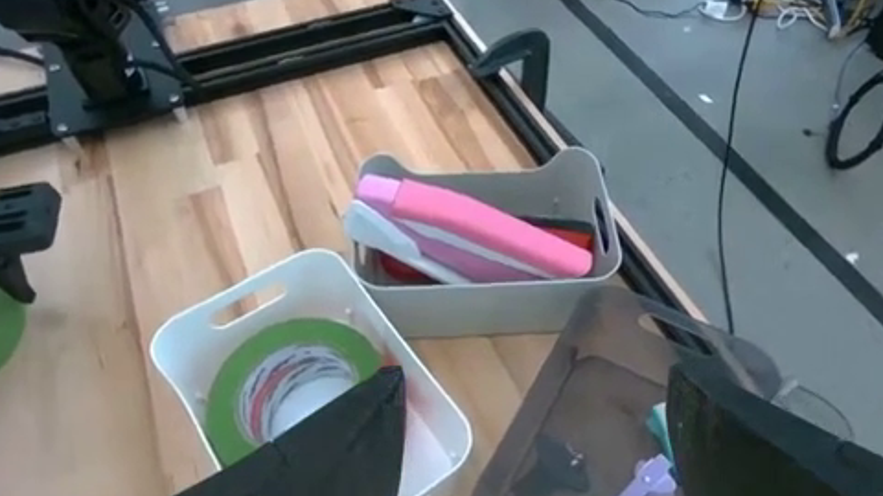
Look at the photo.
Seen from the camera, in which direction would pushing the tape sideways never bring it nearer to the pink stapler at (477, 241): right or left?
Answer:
left
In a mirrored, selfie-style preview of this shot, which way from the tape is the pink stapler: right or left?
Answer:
left
